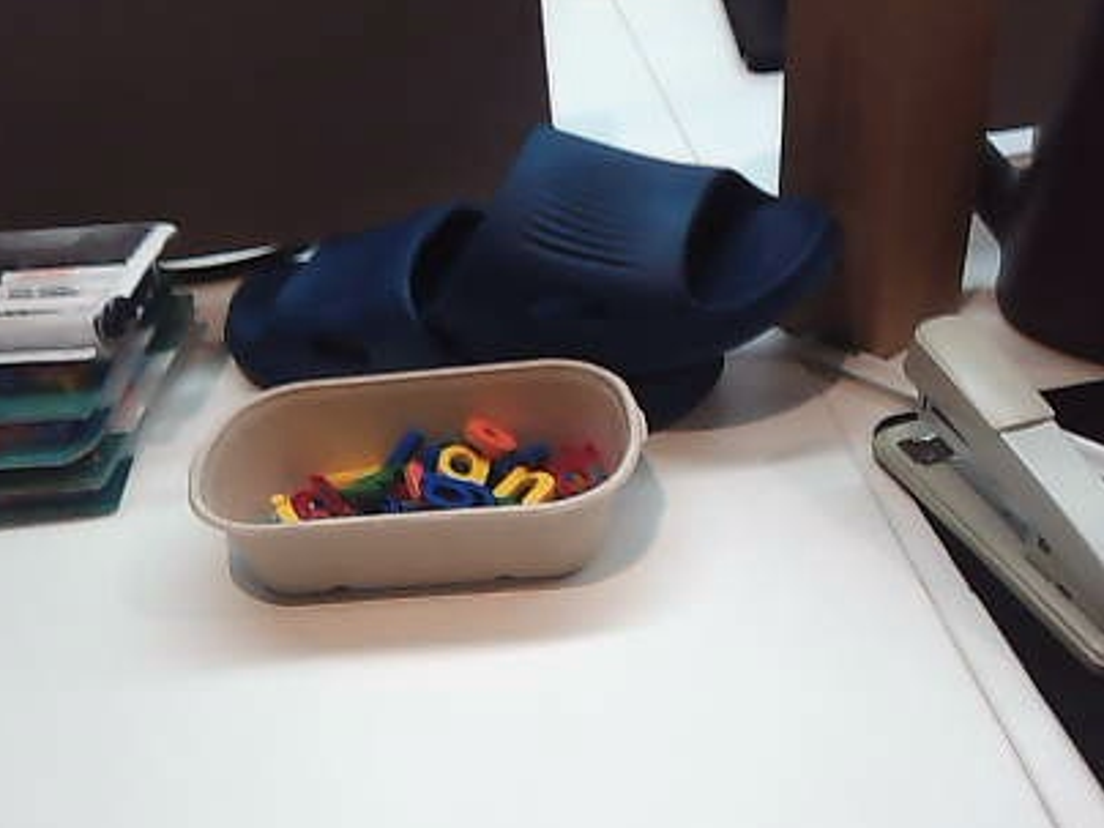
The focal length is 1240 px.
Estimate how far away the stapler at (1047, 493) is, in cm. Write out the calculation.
Actual size ≈ 5.3 cm
Edges: (981, 559), (1084, 457)
Apparent size = √((1084 − 981)² + (559 − 457)²) = 145 px
Depth = focal length × actual size ÷ apparent size = 1240 × 5.3 ÷ 145 = 45.3 cm
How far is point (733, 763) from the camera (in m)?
0.429
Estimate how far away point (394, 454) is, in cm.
56.6
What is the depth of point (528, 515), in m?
0.476
